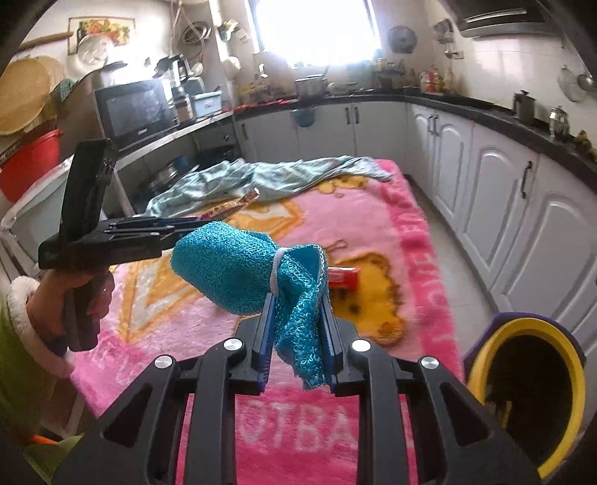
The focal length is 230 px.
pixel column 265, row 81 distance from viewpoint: 1.572 metres
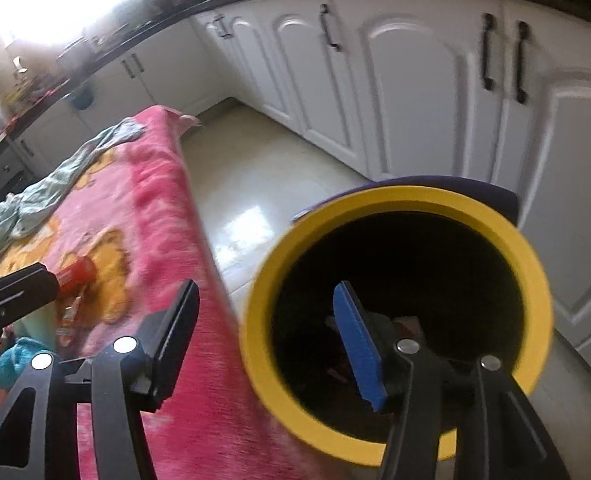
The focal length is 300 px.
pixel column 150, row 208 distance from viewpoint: 0.343 metres
